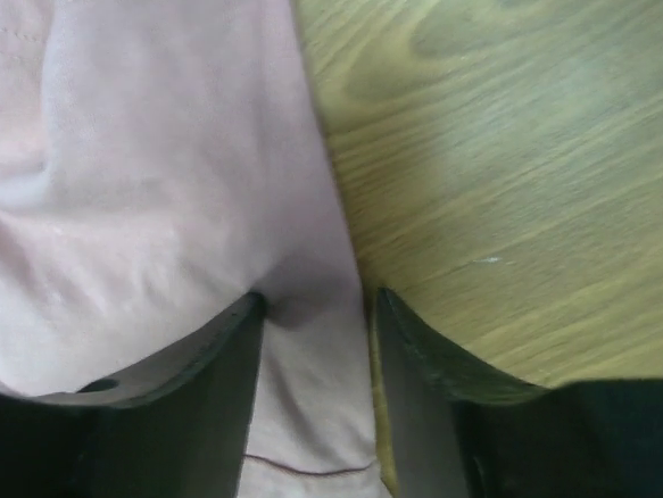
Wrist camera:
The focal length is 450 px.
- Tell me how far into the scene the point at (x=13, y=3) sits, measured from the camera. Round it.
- Looks like 0.12 m.
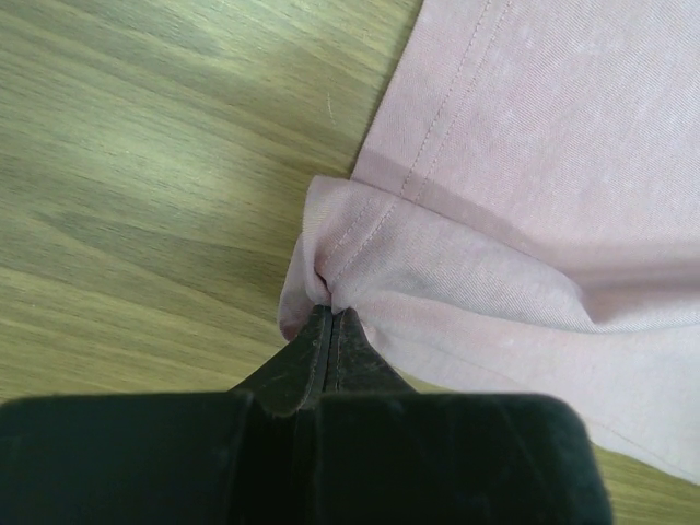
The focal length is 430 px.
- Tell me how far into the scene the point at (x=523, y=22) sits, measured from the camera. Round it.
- Looks like 0.14 m.
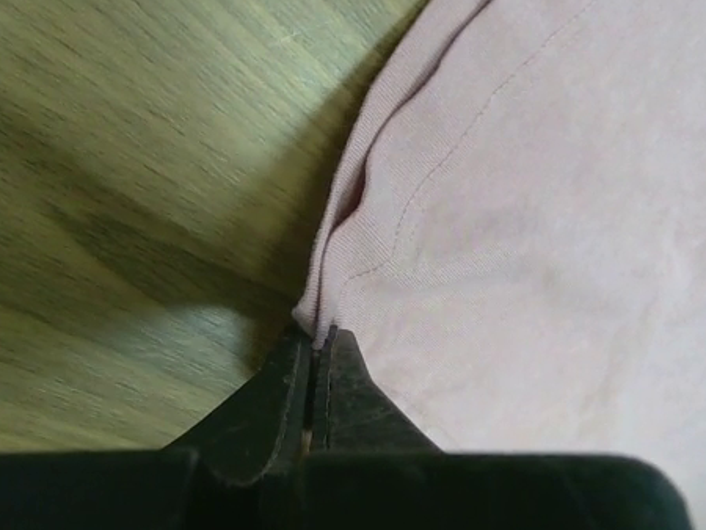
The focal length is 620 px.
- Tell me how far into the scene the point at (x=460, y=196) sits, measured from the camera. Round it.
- Looks like 0.17 m.
